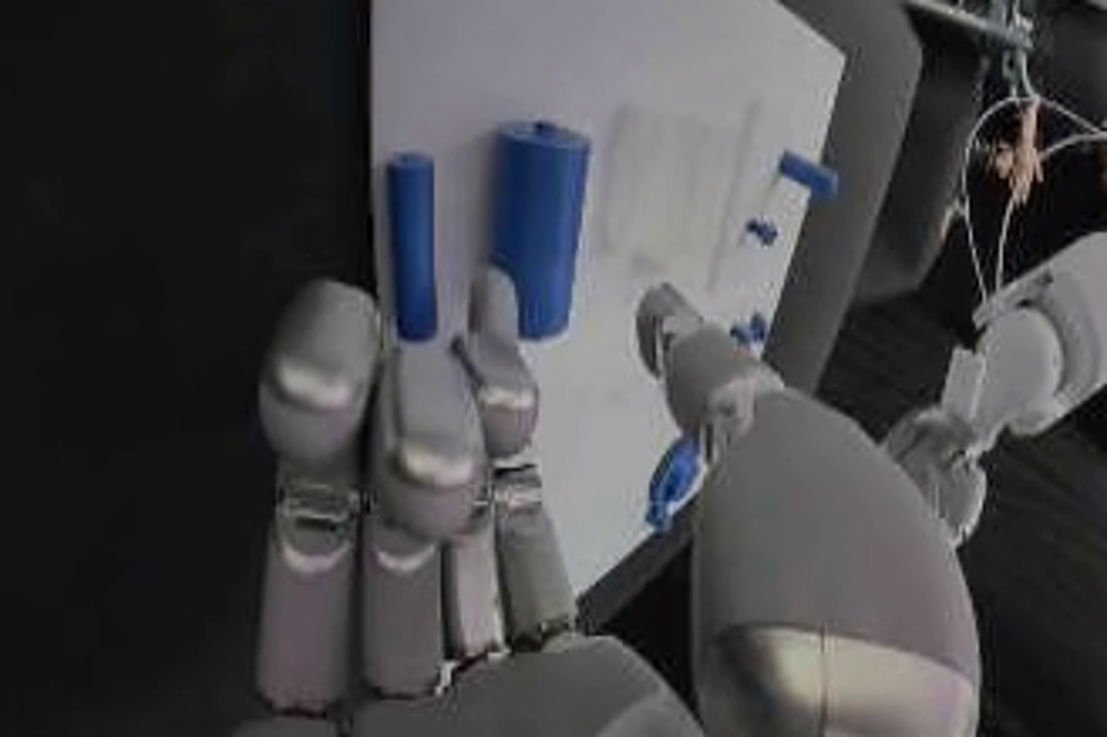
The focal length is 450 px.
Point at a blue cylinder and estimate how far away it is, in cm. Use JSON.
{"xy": [543, 166], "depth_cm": 14.2}
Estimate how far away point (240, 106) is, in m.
0.094
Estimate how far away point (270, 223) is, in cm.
11.4
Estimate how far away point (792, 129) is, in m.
0.305
